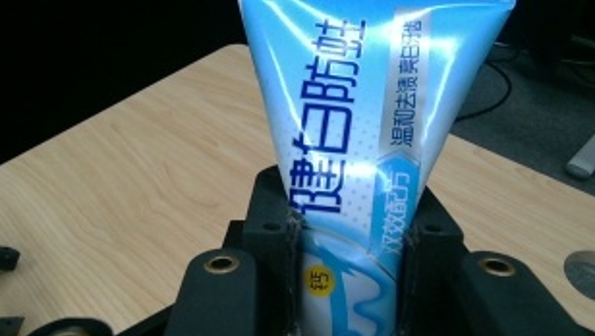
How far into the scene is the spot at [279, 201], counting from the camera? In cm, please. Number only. 8.6
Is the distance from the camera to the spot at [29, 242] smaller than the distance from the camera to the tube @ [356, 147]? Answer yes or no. No
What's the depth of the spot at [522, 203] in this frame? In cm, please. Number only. 38.3
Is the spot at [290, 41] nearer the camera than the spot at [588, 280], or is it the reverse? spot at [290, 41]
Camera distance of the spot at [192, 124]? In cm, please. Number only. 51.1
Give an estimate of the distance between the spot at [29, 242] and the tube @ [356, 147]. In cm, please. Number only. 42.1
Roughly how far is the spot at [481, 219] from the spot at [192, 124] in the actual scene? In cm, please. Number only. 33.8
